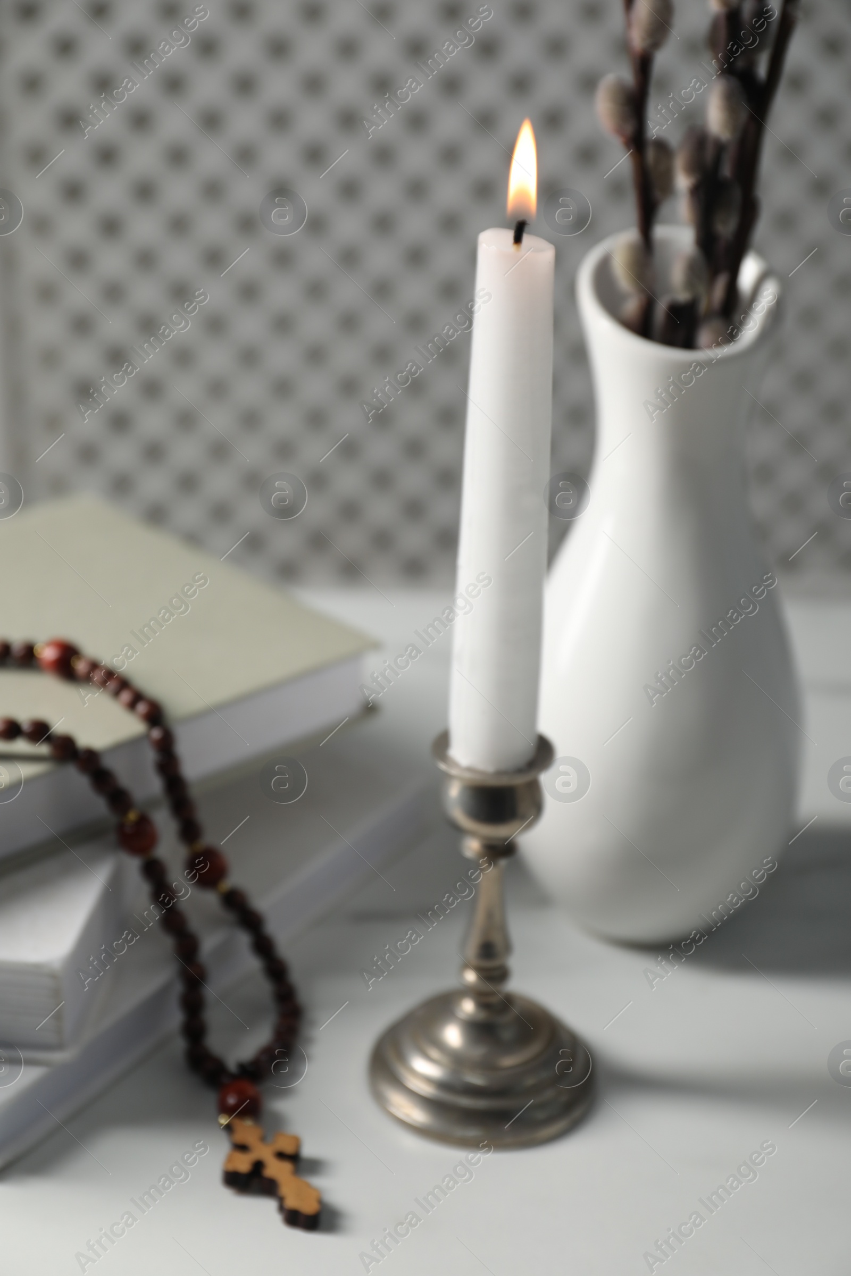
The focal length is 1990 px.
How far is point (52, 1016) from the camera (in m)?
0.531
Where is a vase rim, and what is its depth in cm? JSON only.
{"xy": [655, 346], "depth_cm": 55.0}
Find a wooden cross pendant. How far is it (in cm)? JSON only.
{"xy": [270, 1172], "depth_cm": 52.0}
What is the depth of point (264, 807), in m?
0.667
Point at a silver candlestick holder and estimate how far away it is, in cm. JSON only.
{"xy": [481, 1022], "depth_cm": 54.9}
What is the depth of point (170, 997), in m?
0.581
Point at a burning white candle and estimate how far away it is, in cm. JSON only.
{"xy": [506, 488], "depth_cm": 48.9}
